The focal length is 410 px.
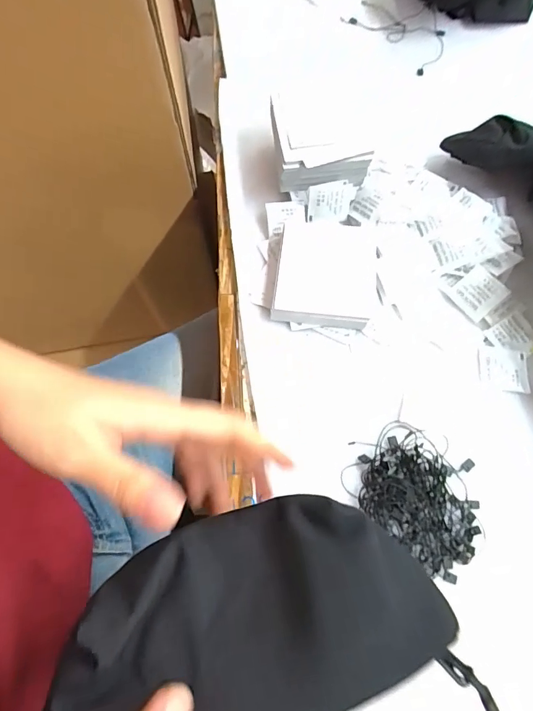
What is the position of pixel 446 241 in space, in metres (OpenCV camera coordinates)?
(0.185, -0.117, 0.419)

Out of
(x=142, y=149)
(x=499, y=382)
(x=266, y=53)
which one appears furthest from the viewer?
(x=266, y=53)

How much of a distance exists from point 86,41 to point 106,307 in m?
0.398

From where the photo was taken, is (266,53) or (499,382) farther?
(266,53)

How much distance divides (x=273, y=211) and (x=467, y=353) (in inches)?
9.47

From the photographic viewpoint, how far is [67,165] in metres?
0.426

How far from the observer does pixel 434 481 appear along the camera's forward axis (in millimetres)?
324

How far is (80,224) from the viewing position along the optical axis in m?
0.509

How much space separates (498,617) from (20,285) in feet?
2.110

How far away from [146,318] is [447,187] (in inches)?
18.58

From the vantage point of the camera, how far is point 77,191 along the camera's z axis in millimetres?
463

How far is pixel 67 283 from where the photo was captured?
0.589m

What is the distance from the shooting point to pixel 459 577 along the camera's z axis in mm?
303

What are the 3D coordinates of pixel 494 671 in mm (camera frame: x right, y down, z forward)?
(159, 220, 285)

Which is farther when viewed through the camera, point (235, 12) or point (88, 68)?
point (235, 12)

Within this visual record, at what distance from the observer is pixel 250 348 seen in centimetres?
38.7

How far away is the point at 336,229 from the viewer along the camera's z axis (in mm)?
422

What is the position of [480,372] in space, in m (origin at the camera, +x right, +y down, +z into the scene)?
(0.196, 0.016, 0.373)

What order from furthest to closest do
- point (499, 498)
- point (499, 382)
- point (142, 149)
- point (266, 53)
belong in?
point (266, 53) → point (142, 149) → point (499, 382) → point (499, 498)

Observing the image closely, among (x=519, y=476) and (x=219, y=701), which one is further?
(x=519, y=476)

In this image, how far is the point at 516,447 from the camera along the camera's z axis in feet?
1.120

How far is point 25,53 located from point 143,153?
0.120m

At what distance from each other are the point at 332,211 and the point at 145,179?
0.687ft
